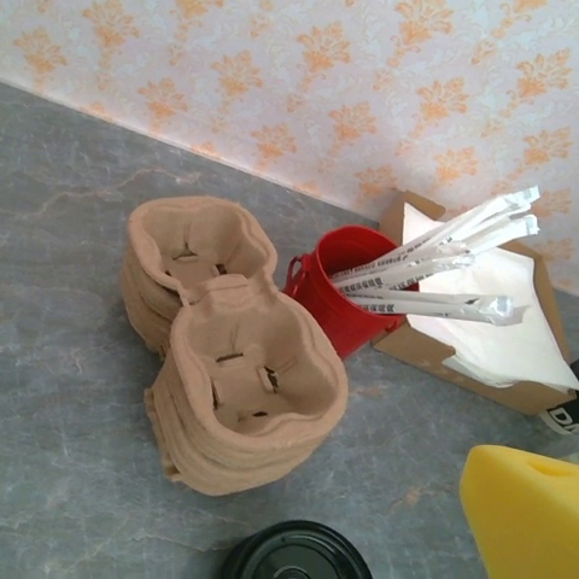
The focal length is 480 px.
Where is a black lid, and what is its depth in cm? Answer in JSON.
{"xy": [293, 549], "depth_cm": 31.2}
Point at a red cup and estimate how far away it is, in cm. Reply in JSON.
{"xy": [352, 246], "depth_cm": 43.1}
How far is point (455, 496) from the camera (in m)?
0.44
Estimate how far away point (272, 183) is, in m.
0.59
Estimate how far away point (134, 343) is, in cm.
41.6
